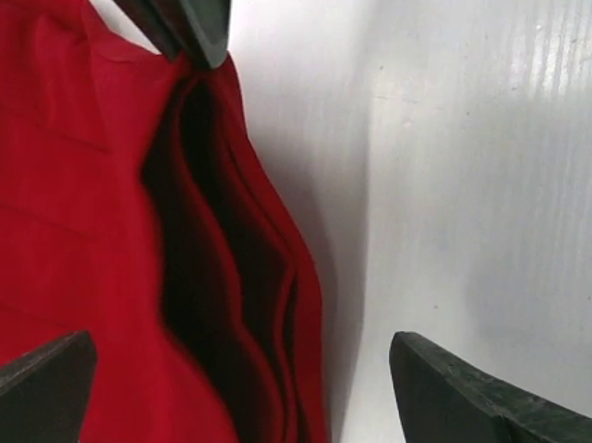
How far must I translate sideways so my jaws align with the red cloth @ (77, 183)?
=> left 0.095 metres
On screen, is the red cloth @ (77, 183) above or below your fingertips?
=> above
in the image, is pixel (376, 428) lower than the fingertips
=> yes
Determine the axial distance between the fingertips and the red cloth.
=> approx. 0.149 metres
